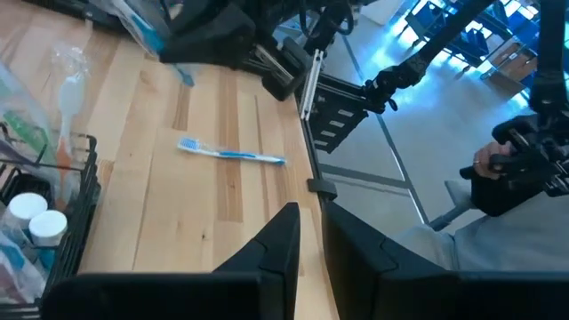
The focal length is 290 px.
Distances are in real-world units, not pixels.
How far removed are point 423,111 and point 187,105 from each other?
10.605 feet

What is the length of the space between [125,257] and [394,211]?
6.140 feet

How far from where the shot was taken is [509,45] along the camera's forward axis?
4352mm

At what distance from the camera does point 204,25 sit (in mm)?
246

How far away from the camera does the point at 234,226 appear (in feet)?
1.32

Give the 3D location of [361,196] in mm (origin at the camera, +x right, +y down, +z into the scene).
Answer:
(490, 217, 1882)

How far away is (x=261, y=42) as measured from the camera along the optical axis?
26.8 cm

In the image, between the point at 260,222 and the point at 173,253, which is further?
the point at 260,222

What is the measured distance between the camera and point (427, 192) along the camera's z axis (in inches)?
88.76

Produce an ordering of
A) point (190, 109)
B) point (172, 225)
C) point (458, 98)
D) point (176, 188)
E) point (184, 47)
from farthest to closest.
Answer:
1. point (458, 98)
2. point (190, 109)
3. point (176, 188)
4. point (172, 225)
5. point (184, 47)

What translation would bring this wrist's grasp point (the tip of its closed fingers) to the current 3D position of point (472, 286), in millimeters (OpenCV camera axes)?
(13, -4, -74)

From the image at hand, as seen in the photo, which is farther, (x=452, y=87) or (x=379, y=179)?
(x=452, y=87)

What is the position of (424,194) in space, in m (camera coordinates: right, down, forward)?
(1.071, 0.244, 2.224)

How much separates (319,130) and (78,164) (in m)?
0.63

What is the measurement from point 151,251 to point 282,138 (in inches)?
12.22

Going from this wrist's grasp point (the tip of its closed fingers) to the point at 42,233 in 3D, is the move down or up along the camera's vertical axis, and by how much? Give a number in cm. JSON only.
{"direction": "down", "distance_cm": 3.4}

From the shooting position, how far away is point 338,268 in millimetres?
83

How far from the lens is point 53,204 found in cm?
28.5

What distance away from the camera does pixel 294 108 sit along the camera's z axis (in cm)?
64.2

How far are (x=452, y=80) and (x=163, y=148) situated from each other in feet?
16.47

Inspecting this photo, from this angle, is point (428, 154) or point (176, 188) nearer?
point (176, 188)

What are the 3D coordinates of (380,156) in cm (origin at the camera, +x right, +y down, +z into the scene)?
(73.5, -4.6, 225.9)

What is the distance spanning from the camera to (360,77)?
112.46 inches

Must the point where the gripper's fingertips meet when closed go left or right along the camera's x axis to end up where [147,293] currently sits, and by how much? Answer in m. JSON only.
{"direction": "left", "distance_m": 0.027}

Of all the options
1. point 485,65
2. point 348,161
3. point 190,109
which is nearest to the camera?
point 190,109

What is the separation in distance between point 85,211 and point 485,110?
16.723ft

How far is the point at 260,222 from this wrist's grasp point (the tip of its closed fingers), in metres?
0.33
